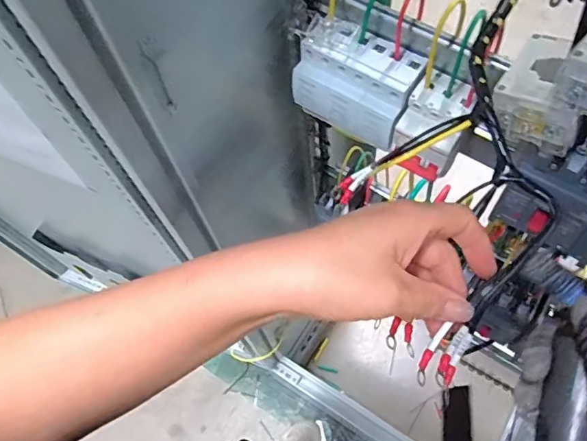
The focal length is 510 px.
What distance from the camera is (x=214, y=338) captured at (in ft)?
0.922

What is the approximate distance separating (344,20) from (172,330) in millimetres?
336

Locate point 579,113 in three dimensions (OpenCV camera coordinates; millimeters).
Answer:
(189, -71, 320)

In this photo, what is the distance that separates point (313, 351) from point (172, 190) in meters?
0.931

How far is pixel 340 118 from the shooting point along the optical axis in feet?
1.602

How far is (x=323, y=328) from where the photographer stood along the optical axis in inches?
53.16

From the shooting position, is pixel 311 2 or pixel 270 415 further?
pixel 270 415

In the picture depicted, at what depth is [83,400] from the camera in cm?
27.4

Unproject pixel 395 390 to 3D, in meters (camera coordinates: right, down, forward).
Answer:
(0.255, 0.422, 1.247)

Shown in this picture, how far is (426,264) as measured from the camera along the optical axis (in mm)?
313

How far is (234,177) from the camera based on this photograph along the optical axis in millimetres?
623

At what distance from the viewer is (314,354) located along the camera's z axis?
4.300 ft

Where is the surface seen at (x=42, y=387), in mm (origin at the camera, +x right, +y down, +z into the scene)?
(-124, 83, 267)

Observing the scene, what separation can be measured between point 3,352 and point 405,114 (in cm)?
34.5

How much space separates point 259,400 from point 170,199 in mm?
905

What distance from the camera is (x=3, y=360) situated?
0.279 m

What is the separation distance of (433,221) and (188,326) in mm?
145

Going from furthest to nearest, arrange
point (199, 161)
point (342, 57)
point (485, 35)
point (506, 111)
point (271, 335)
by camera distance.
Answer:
point (271, 335) > point (199, 161) > point (342, 57) > point (506, 111) > point (485, 35)

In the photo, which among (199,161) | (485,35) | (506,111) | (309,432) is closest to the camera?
(485,35)

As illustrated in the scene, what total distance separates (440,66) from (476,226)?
20.5 centimetres

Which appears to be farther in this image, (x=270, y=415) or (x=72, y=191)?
(x=270, y=415)

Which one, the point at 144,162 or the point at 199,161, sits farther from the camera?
the point at 199,161

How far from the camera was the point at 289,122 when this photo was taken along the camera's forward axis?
2.172 feet
